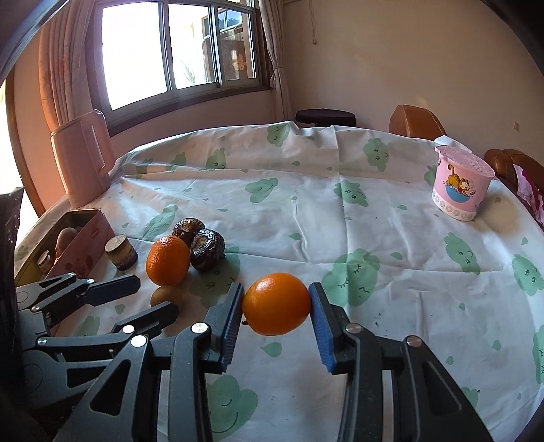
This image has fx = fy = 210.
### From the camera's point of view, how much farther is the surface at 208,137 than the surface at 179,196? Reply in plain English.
Just about 7.9 cm.

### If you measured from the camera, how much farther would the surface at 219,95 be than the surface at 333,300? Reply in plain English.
It's 126.8 cm deeper.

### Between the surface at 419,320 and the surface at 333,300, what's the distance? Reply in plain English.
Best guess: 7.6 cm.

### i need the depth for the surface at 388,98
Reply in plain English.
It's roughly 161.2 cm from the lens.

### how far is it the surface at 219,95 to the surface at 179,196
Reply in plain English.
Just about 160.2 cm.

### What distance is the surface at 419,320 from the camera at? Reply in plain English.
I'd say 12.6 cm.

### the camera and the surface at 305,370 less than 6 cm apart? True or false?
false

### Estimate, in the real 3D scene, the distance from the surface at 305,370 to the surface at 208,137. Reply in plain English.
41.2 cm

